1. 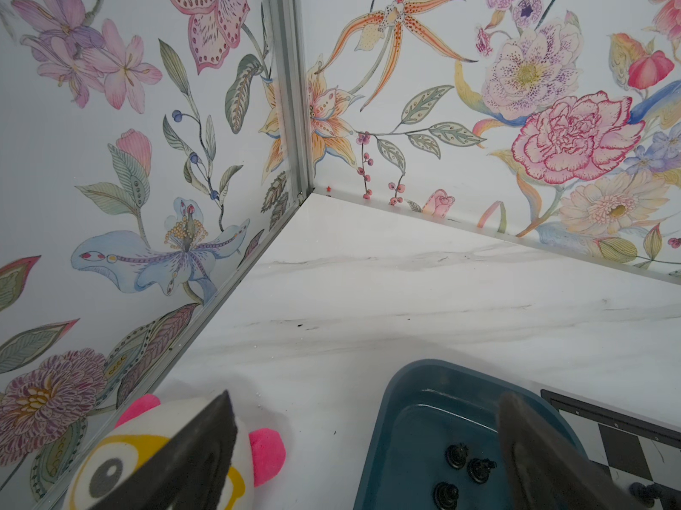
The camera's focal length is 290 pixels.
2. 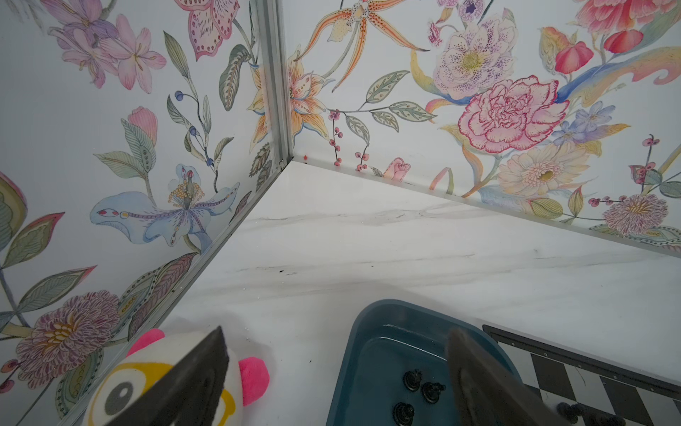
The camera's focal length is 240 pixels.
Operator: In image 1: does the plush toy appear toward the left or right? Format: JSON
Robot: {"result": "left"}
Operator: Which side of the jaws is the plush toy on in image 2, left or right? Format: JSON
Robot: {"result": "left"}
